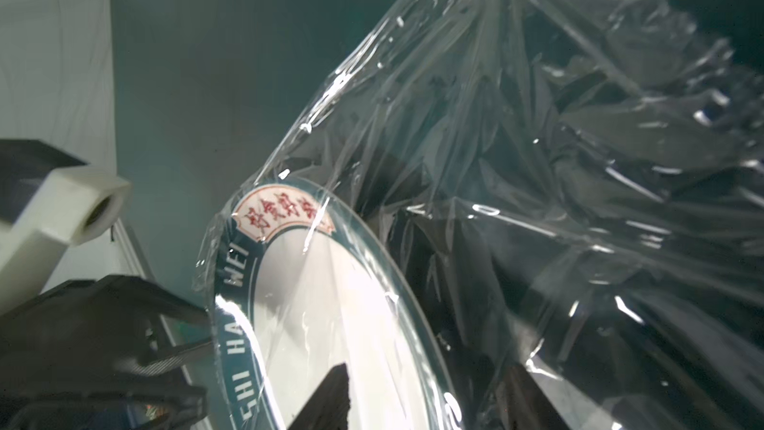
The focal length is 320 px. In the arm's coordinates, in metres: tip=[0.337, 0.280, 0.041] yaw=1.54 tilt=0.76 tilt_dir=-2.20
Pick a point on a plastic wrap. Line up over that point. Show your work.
Plastic wrap: pixel (661, 303)
Spot straight below the gripper: (474, 353)
Offset right in the image ≈ 0.053 m
Offset up in the image ≈ 0.029 m
Image right, in the arm's axes = (cos(yaw), sin(yaw)) = (cos(1.54), sin(1.54)) = (0.031, 1.000)
Image up, in the arm's axes = (-sin(yaw), cos(yaw)) = (-1.000, 0.031)
Move = offset right * image right + offset up * image up = 0.053 * (0.031, 1.000) + 0.029 * (-1.000, 0.031) = (-0.027, 0.054) m
New position = tip + move = (0.337, 0.280) + (-0.027, 0.054) = (0.310, 0.334) m
Length of the move = sqrt((-0.027)^2 + 0.054^2) = 0.060 m
Lined up already (within 0.02 m)? 0.060 >= 0.02, so no
